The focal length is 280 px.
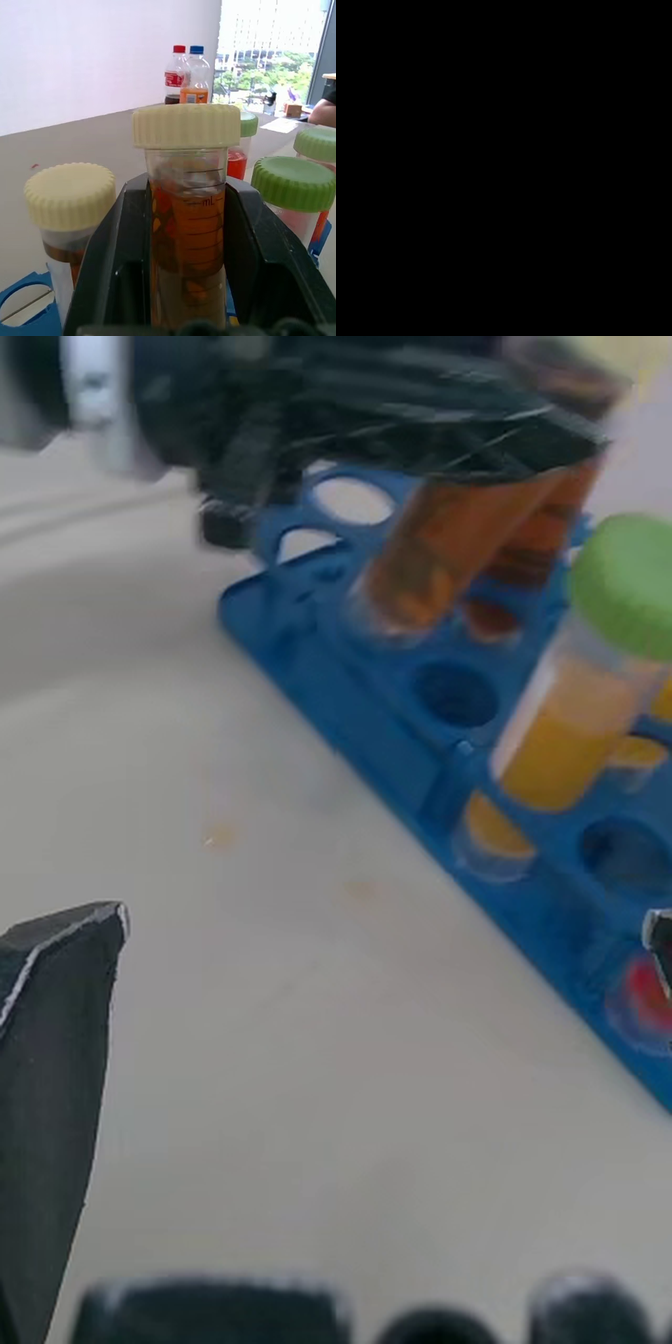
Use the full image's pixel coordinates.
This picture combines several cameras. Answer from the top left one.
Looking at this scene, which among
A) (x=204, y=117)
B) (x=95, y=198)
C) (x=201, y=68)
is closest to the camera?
(x=204, y=117)

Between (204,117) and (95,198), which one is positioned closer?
(204,117)

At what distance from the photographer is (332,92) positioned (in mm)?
894

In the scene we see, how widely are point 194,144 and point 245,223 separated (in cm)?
2.4

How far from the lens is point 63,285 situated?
0.12m

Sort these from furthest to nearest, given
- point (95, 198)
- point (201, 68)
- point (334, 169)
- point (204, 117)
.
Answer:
point (201, 68) > point (334, 169) > point (95, 198) > point (204, 117)

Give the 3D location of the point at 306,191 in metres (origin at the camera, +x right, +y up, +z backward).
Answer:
(0.055, -0.009, -0.110)

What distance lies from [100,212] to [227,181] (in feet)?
0.16

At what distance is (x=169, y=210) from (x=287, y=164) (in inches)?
2.95

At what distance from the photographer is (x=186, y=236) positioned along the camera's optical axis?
0.270 ft

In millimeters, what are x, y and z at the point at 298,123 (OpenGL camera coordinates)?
(365, 125, -779)

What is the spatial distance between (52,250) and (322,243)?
185 mm

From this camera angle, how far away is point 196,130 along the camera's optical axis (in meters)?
0.07

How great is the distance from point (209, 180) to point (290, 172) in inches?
2.20

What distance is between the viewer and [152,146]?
8.0 cm

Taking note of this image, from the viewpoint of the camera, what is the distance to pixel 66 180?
0.357 ft

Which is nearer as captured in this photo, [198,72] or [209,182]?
[209,182]

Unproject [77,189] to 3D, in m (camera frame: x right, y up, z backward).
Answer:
(-0.034, -0.008, -0.102)

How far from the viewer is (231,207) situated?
85 mm

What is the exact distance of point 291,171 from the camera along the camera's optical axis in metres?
0.12

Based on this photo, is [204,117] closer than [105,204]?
Yes

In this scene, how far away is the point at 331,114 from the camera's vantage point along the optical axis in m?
0.87
